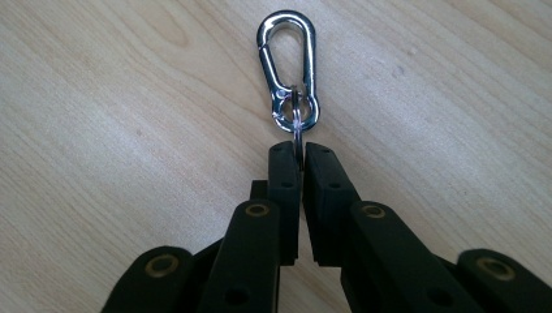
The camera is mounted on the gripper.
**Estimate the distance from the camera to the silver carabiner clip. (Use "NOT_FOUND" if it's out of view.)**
114 mm

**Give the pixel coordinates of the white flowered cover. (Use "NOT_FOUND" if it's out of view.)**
NOT_FOUND

